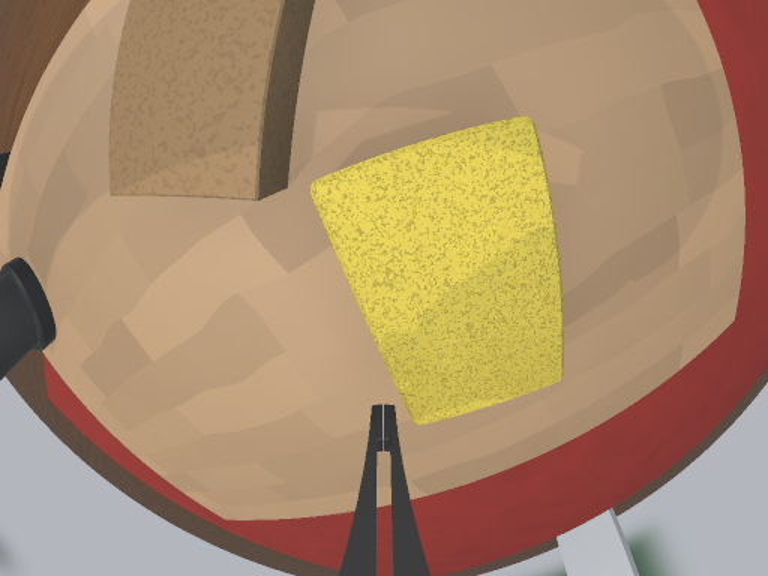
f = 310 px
> What's the spacing between the jaw tips and the box at pixel (206, 98) (centimetres)? Reply in plain English.
Roughly 14.3 cm.
> Along the approach vector, what's the offset from the TCP to the point at (164, 468) (centimetres)? Reply in plain English.
The point at (164, 468): 3.3 cm.
> Which is the closer one to the gripper tips, the point at (461, 3) or the sponge at pixel (453, 264)? Reply in plain English.
Should be the sponge at pixel (453, 264).
> Which direction and how far sideways to align the fingertips with the point at (164, 468) (centimetres)? Reply in plain English.
From here, 24.6 cm left.
> Robot, how far up or down in your own frame do you need to shift to line up with the point at (546, 143) (centimetres)? Reply in plain English.
Estimate: 11.7 cm up.
> Tell me the distance from the camera to the point at (546, 143). Give it in centimetres. Reply in plain English.
Roughly 10.7 cm from the viewpoint.
